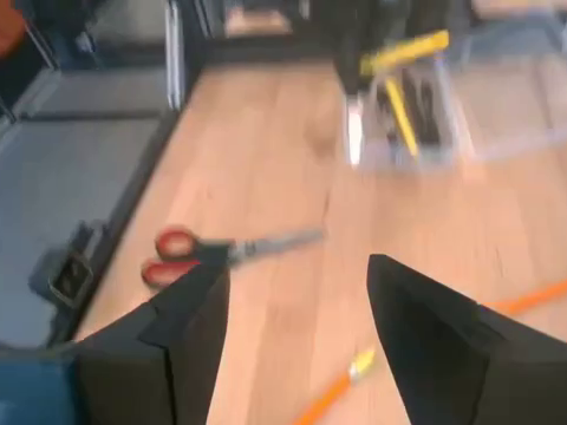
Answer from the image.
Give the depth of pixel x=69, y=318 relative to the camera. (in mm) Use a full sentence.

In this image, the depth of pixel x=69, y=318 is roughly 377 mm.

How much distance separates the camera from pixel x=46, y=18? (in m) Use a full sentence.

The z-distance from the camera to pixel x=46, y=18 is 0.602 m.

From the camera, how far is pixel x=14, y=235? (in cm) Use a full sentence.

Pixel x=14, y=235 lies at roughly 167.5 cm from the camera.

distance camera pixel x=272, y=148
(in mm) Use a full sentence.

Pixel x=272, y=148 appears at a camera distance of 499 mm.

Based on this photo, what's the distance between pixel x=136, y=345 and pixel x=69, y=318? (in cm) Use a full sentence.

The vector from pixel x=136, y=345 to pixel x=69, y=318 has a length of 38.6 cm.

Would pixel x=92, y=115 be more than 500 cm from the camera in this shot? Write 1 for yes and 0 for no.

0

